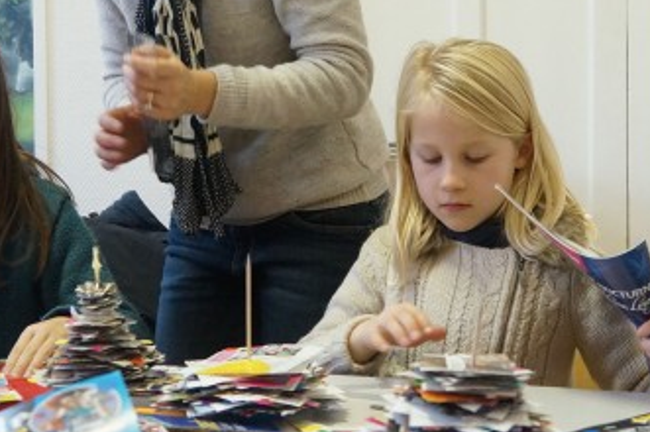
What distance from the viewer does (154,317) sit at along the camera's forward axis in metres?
2.46

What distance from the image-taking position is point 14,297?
179 centimetres

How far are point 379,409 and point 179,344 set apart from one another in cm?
60

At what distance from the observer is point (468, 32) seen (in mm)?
2632

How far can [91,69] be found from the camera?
2895mm

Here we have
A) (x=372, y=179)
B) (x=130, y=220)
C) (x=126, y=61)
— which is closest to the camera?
(x=126, y=61)

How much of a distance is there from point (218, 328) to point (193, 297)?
63 mm

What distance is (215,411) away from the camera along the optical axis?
1133 mm

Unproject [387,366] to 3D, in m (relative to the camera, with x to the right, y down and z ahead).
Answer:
(0.08, 0.20, 1.53)

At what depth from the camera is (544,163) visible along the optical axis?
1.61m

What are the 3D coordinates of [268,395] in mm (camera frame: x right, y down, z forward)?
(-55, 177, 1157)

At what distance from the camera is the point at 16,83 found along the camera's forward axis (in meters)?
2.97

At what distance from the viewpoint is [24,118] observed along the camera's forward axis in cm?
297

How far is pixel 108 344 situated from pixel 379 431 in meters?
0.44

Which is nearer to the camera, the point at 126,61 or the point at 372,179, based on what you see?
the point at 126,61

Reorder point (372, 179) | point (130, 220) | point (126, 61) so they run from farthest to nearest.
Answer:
point (130, 220) > point (372, 179) > point (126, 61)

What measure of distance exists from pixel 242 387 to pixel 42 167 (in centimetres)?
95

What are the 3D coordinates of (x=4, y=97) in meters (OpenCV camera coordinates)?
(-0.51, -0.19, 1.88)

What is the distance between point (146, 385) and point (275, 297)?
1.38ft

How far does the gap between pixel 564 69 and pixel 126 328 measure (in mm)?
1530

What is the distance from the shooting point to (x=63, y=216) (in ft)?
6.12

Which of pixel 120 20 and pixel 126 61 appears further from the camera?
pixel 120 20
